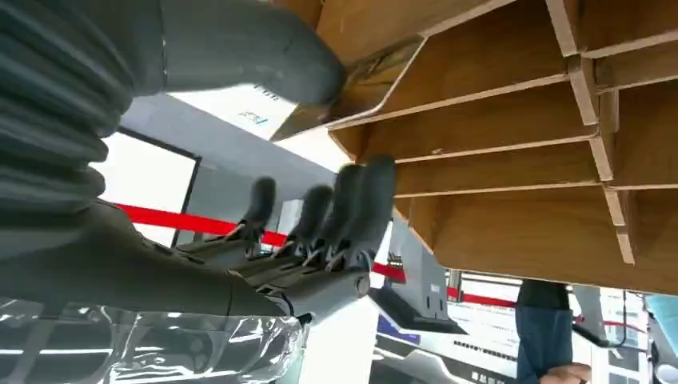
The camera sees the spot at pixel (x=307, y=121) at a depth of 5 inches.
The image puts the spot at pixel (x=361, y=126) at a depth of 7 inches.
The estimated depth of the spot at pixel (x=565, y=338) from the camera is 85 inches.
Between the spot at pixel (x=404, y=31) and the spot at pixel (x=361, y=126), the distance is 3 inches.
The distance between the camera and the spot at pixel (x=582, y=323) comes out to 104 inches.
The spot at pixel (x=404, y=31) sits 4 inches from the camera.
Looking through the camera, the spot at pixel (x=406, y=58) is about 4 inches away.
